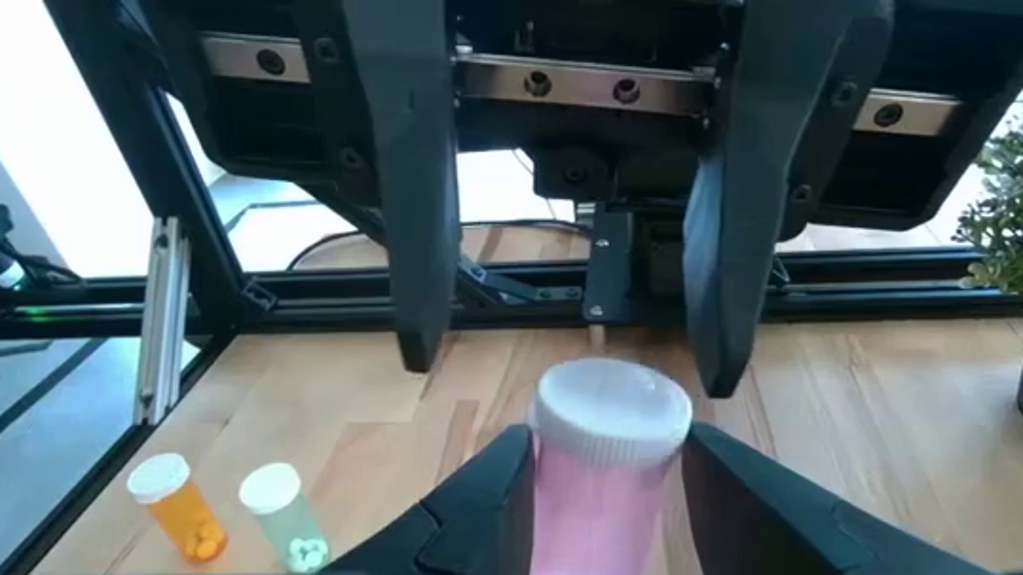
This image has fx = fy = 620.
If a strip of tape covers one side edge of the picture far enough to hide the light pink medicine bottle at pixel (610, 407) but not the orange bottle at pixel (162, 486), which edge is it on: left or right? right
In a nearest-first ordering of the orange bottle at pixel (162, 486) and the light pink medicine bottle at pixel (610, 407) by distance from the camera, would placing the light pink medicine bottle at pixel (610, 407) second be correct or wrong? wrong
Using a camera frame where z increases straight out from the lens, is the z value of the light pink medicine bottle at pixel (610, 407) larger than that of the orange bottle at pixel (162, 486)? no
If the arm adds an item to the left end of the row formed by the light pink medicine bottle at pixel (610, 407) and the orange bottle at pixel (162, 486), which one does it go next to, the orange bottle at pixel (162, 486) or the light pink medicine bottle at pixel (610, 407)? the orange bottle
